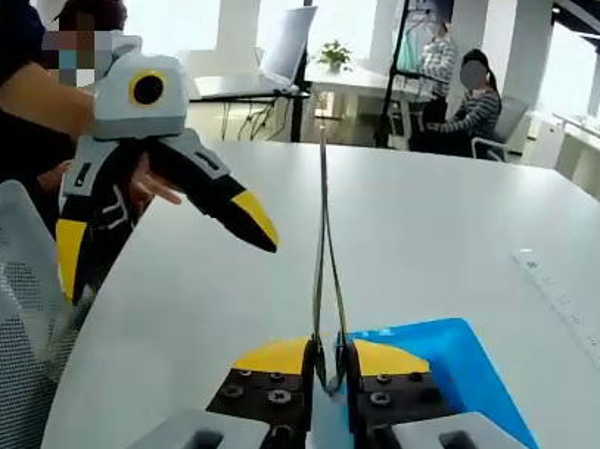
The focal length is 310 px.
Operator: Of the point at (218, 114) and the point at (98, 108), which is a longer way from the camera?
Robot: point at (218, 114)
Operator: I'd like the distance from the camera to the point at (534, 228). (Unit: millimetres) Just the number.
Robot: 477
Operator: Check whether the distance from the camera to the point at (490, 184) is below 330 mm.
Robot: No.
Operator: Please tell me the depth of the point at (482, 287) as seen from the camera. (Unit: millimetres) Just the number.
Robot: 349
Operator: Figure out whether the point at (531, 349) or the point at (391, 37) is nearer the camera.
Robot: point at (531, 349)
Operator: Please give distance of the point at (482, 287) from the point at (391, 37). (Unit: millimetres) Just the number.
Robot: 4241
